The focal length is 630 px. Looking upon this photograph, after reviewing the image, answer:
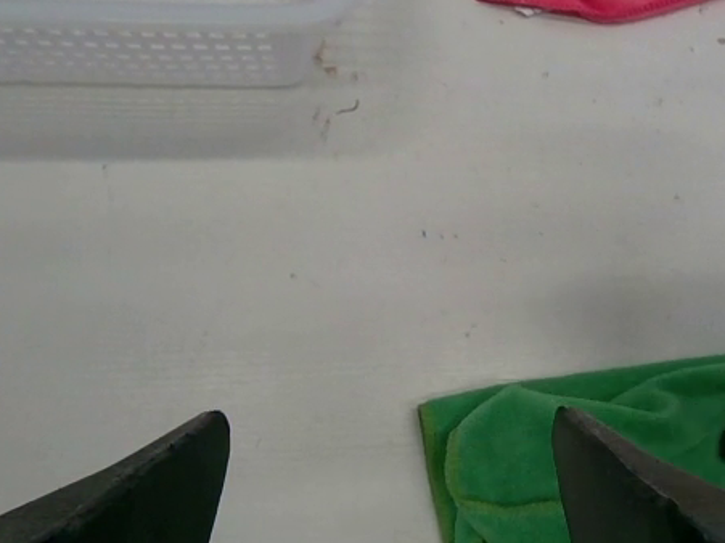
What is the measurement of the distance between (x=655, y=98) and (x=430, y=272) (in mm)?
191

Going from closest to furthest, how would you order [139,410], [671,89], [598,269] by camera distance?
[139,410] < [598,269] < [671,89]

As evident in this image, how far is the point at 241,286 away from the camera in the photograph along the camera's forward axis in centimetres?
35.0

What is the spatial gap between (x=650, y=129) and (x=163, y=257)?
303mm

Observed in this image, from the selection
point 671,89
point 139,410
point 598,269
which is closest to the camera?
point 139,410

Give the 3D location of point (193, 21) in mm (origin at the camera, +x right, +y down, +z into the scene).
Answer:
(-71, -106, 283)

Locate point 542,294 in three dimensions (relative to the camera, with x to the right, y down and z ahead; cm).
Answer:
(10.3, 1.3, 35.0)

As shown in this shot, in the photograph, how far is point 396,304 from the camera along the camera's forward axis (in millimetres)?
347

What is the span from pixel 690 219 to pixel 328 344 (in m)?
0.23

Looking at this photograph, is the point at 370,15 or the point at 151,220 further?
the point at 370,15

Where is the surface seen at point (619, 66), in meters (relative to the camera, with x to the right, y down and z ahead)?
(0.167, -0.133, 0.399)

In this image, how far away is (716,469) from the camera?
0.30 m

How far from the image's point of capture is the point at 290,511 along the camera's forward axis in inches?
12.35

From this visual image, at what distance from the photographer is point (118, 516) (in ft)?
0.31

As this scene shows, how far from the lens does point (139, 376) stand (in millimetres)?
335

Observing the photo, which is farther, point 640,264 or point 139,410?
point 640,264

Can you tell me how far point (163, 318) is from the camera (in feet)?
1.13

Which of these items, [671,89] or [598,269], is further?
[671,89]

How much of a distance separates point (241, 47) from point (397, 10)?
12.8 centimetres

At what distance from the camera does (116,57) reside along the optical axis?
1.130 ft

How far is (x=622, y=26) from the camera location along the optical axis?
0.41m

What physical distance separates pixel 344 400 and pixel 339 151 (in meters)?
0.15

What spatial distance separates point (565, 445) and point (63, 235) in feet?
1.02
